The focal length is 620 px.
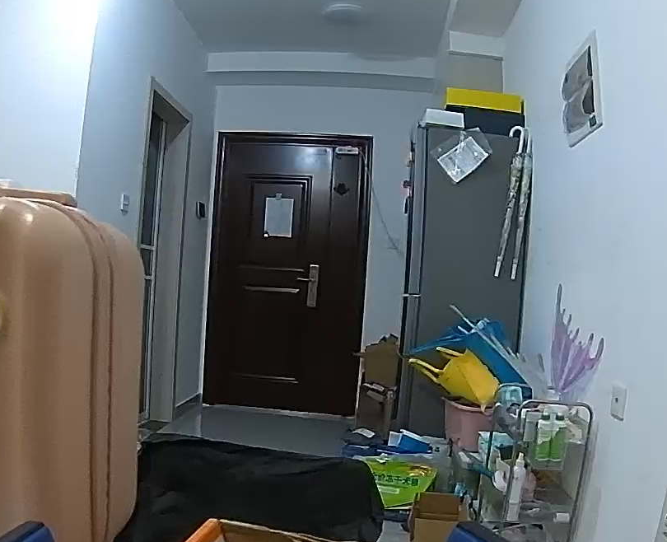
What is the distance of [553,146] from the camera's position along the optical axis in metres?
2.430

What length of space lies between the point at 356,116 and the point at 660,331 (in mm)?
3469

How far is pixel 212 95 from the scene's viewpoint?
4.563 m

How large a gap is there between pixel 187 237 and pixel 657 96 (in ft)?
10.464

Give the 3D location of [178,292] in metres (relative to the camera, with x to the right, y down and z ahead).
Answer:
(-1.005, 0.131, 3.928)

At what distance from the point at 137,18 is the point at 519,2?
78.64 inches

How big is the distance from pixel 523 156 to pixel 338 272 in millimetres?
2026

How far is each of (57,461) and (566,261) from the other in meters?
2.184

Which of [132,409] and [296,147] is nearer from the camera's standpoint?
[132,409]

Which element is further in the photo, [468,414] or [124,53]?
[124,53]

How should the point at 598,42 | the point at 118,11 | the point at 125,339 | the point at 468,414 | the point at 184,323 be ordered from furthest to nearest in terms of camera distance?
the point at 184,323
the point at 118,11
the point at 468,414
the point at 598,42
the point at 125,339

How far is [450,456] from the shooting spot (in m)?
2.487

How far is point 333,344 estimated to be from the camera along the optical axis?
4.526 metres

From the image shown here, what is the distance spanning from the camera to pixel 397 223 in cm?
452.3

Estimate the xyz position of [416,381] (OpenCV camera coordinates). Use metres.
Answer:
(0.386, 0.500, 2.796)

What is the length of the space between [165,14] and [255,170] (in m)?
1.502

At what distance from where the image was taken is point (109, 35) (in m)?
2.655

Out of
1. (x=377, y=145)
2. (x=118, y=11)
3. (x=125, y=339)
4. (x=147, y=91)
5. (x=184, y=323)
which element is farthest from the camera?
(x=377, y=145)

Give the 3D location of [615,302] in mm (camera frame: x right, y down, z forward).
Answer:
(844, 65, 1706)

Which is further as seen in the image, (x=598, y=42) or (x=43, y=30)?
(x=43, y=30)

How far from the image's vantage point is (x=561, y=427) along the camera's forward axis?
169.9 centimetres

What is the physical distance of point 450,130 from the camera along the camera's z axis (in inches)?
112.72

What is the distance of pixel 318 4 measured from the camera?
3.590 meters
